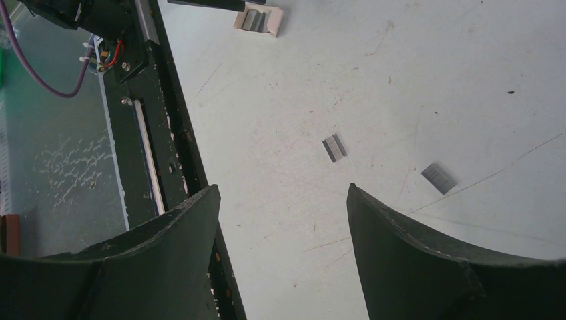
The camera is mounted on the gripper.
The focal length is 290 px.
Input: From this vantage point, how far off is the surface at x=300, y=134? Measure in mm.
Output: approximately 315 mm
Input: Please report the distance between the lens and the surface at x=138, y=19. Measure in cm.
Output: approximately 46 cm
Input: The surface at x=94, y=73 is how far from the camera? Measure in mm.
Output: approximately 511 mm
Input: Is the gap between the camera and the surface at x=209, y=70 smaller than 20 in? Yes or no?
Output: yes
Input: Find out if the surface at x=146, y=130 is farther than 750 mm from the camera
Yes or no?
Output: no
